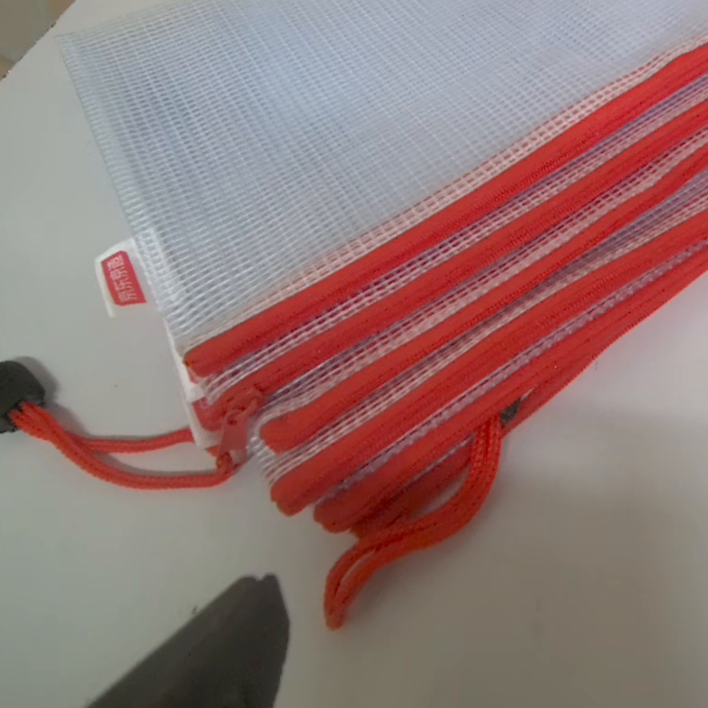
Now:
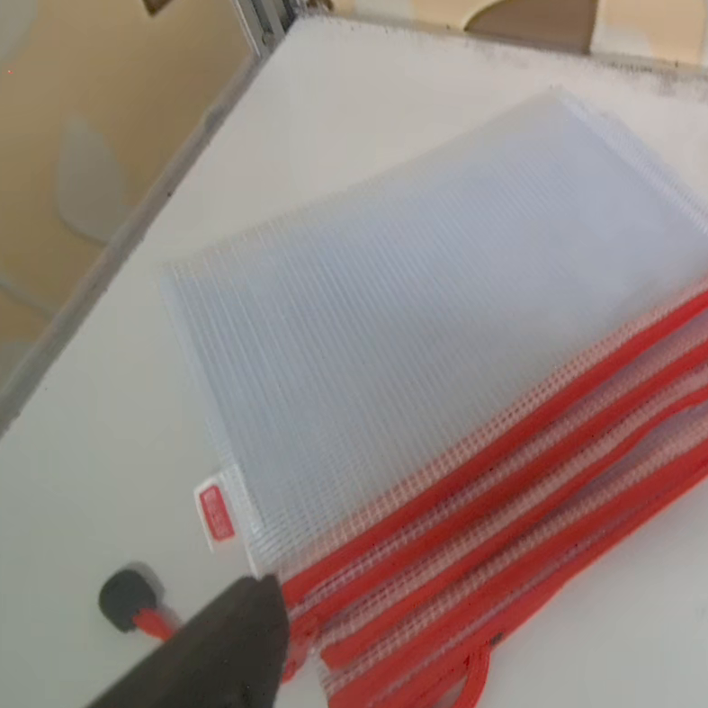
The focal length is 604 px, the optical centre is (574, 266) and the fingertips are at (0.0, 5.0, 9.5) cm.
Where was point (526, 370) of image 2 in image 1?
[533, 107]
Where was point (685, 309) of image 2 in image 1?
out of view
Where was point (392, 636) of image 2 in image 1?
[361, 408]
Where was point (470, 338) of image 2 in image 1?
[460, 88]
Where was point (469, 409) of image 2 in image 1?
[460, 154]
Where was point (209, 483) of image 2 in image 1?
[115, 250]
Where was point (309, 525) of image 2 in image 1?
[245, 285]
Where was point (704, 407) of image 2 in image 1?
out of view
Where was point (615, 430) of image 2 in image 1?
[658, 164]
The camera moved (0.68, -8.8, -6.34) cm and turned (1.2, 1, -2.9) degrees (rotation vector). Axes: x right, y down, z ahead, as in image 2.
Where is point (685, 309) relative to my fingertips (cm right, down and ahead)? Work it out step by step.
Match in image 1: out of view, so can't triangulate
Depth by eye ≈ 27.6 cm
Right of the camera ≈ 5.1 cm
Down from the camera ≈ 1.8 cm
Offset = (right, down, depth) - fingertips = (5.1, 1.8, 27.6) - (0.0, 5.0, 9.5) = (5.1, -3.2, 18.1) cm
Between the fingers? no
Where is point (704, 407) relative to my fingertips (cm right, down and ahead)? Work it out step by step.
Match in image 1: out of view, so can't triangulate
Depth by eye ≈ 25.6 cm
Right of the camera ≈ 5.5 cm
Down from the camera ≈ 5.6 cm
Offset = (right, down, depth) - fingertips = (5.5, 5.6, 25.6) - (0.0, 5.0, 9.5) = (5.5, 0.6, 16.1) cm
Between the fingers? no
